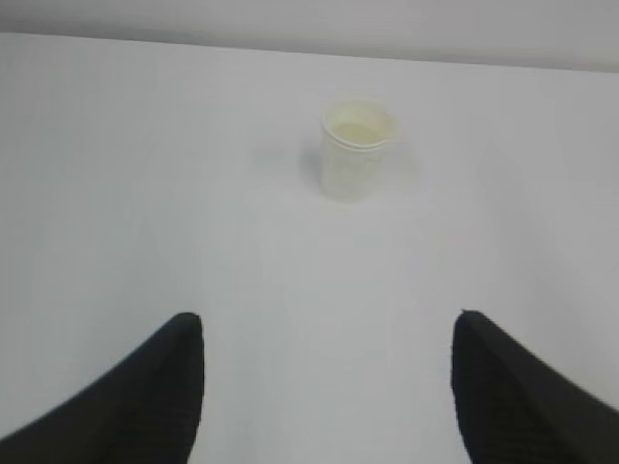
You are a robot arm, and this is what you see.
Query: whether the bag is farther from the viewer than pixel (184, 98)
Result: no bag visible
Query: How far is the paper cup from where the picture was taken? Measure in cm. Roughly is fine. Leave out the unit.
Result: 47
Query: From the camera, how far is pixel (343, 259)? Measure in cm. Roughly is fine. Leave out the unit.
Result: 48
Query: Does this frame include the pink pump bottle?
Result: no
